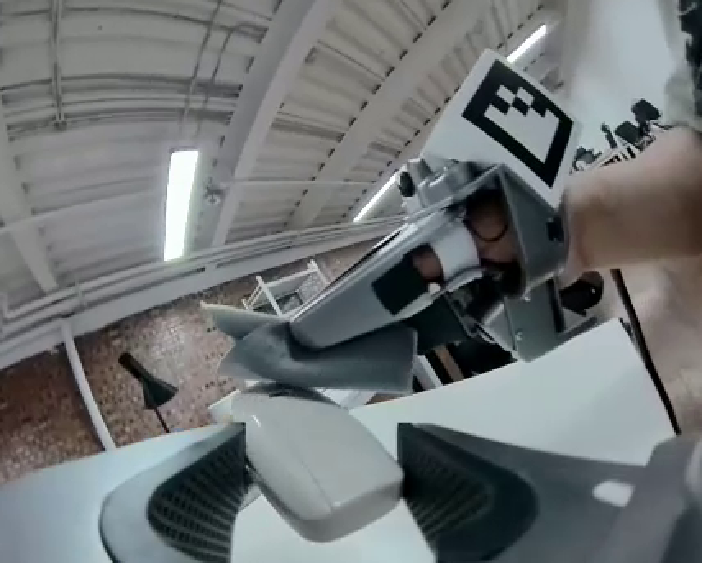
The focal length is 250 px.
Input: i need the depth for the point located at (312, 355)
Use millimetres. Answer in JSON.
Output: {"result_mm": 129}
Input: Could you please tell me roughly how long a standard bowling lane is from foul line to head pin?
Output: About 18 metres (60 feet)
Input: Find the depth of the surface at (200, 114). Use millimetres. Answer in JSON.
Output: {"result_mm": 1621}
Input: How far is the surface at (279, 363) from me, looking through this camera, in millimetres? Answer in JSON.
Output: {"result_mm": 129}
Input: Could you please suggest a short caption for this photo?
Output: Grippers handling a pale, rounded object
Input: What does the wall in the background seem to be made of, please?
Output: Brick
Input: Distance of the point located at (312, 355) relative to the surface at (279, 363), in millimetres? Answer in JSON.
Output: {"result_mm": 20}
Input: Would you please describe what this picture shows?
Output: A gripper with dark ridged pads holds a smooth, pale rounded object above a white surface, while a hand-held grey device bearing a black-and-white marker reaches in, in a room with a brick wall and a white beamed ceiling.
